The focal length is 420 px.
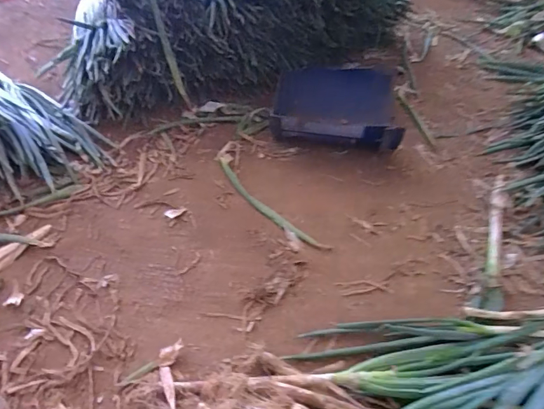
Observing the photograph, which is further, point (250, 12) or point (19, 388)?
point (250, 12)

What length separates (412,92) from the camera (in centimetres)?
169.3

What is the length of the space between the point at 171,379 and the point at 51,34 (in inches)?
68.31

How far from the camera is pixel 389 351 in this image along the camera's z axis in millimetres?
835

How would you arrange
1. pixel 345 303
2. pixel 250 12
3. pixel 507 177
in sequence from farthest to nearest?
pixel 250 12, pixel 507 177, pixel 345 303

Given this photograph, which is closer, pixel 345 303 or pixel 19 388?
pixel 19 388

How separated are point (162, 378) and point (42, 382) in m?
0.22

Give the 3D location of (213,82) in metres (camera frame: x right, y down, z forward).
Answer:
(-0.210, -0.441, 1.521)

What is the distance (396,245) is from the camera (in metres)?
1.07

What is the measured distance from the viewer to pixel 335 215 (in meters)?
1.12

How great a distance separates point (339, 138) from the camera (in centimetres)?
124.7

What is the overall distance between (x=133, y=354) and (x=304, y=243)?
464 millimetres

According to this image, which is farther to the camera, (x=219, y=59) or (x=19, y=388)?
(x=219, y=59)

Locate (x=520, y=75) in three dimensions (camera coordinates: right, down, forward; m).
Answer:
(1.088, -0.565, 1.844)

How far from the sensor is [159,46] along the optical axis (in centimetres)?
136.2

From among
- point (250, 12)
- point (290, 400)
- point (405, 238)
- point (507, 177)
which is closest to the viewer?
point (290, 400)

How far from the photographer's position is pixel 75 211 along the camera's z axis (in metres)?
1.07

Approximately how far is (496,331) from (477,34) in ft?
6.04

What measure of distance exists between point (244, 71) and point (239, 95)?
0.282ft

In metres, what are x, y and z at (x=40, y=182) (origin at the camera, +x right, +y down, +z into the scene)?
(-0.618, -0.057, 1.119)

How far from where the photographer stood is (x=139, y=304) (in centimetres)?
89.2

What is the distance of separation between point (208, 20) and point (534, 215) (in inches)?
47.81

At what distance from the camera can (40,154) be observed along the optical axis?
1.15 metres
